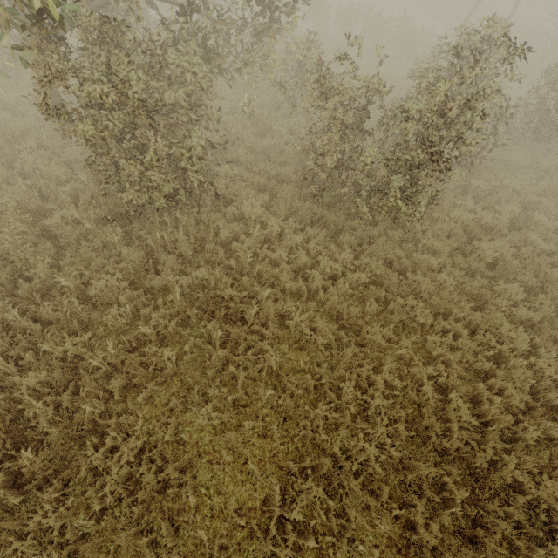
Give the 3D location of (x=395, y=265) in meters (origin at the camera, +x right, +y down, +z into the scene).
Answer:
(2.86, -0.33, 6.85)

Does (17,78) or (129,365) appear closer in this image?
(129,365)

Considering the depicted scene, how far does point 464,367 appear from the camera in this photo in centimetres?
551

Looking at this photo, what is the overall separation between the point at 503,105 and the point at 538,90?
508 centimetres

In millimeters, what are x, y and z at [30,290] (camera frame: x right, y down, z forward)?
(-4675, 222, 5258)

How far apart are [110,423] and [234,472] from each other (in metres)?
2.02

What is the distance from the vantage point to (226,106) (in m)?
10.1

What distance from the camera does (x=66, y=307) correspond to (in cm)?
472

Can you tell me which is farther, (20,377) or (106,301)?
(106,301)

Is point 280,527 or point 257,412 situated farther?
point 257,412

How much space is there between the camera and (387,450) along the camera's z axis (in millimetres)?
4438

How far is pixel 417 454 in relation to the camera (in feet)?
14.8

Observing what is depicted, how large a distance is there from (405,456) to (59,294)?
6.76m

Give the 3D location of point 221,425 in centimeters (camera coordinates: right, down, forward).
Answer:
(-95, 240, 459)

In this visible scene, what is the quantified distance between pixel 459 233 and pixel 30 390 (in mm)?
9651

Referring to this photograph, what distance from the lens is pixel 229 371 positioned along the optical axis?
195 inches

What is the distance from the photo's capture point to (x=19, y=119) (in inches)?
345

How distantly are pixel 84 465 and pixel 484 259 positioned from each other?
30.0 feet

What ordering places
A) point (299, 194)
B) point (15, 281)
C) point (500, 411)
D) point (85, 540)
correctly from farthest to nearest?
point (299, 194) > point (15, 281) > point (500, 411) > point (85, 540)

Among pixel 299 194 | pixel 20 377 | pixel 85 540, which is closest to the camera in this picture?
pixel 85 540

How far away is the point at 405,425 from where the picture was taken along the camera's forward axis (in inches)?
191

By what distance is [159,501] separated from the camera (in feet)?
12.9
